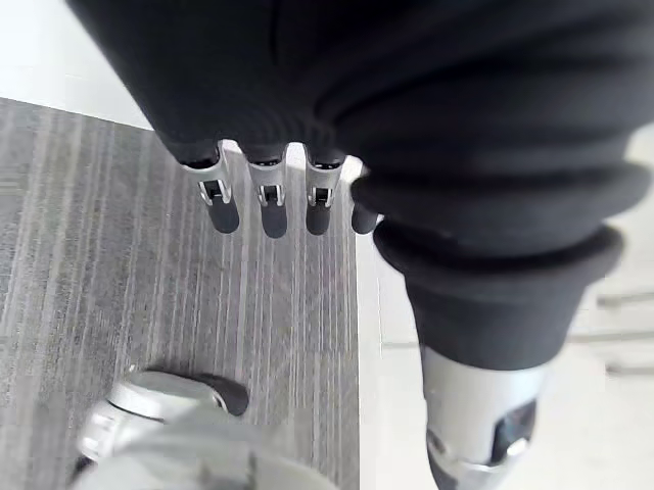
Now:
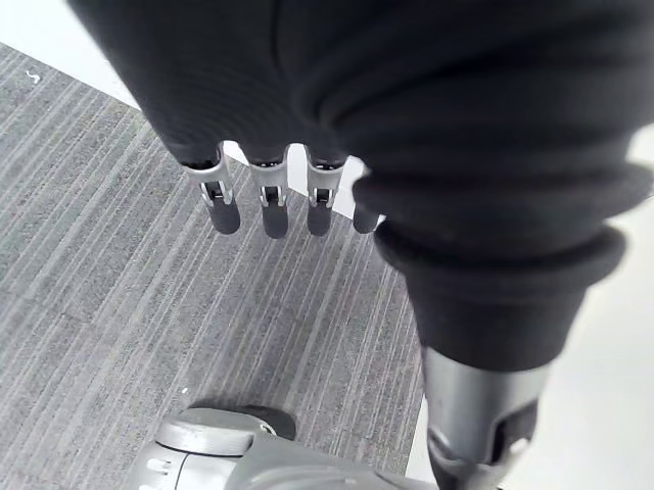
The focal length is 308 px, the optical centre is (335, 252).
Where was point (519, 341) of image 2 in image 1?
on the gripper
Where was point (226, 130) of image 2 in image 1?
on the gripper
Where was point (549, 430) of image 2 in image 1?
hidden
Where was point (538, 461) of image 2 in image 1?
hidden
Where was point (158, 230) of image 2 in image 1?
[34, 219]
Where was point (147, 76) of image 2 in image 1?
on the gripper
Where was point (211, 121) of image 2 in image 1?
on the gripper
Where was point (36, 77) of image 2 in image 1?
out of view
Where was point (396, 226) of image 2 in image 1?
on the gripper
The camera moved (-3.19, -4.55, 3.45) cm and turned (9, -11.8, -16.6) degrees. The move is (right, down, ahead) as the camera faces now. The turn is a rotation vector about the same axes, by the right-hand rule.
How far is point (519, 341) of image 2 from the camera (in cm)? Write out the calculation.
In image 1: it moves with the camera, so can't triangulate
Estimated depth ≈ 6.2 cm
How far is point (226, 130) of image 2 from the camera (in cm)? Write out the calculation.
In image 1: it moves with the camera, so can't triangulate
Estimated depth ≈ 8.0 cm
